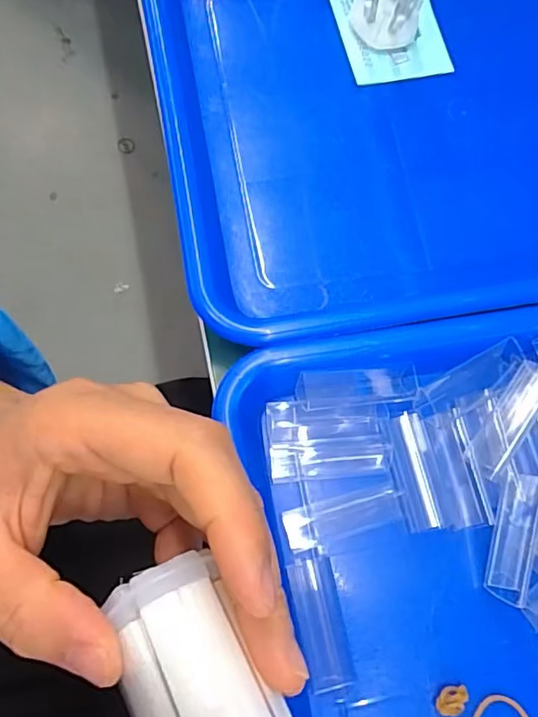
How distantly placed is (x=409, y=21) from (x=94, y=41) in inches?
46.13

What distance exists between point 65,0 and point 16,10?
110 mm

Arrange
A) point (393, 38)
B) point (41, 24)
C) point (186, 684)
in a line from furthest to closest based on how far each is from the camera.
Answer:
point (41, 24) > point (393, 38) > point (186, 684)

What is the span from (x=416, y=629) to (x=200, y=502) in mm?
161

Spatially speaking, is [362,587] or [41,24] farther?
[41,24]

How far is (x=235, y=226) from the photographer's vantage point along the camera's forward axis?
0.28m

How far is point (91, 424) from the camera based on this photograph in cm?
13.9

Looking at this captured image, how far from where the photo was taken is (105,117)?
49.89 inches

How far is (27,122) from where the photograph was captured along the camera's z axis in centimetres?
130.2

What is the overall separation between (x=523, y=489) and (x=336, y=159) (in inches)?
7.67

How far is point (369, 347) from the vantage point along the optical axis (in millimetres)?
246

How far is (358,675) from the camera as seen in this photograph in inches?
8.93

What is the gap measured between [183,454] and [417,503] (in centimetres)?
15.3

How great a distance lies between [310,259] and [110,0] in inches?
51.97

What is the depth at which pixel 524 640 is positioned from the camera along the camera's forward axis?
0.23 meters

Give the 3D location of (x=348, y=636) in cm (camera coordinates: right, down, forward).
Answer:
(3.6, 12.4, 23.2)

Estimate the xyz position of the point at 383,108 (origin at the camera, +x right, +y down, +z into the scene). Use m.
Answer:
(0.067, -0.138, 0.319)

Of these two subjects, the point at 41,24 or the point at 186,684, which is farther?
the point at 41,24

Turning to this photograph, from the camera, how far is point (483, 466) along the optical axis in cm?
24.3

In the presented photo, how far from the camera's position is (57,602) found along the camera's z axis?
0.14m

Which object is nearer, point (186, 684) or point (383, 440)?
point (186, 684)

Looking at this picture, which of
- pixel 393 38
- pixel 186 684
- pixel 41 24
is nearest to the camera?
pixel 186 684

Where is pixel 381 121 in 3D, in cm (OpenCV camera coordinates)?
(6.6, -13.0, 31.6)
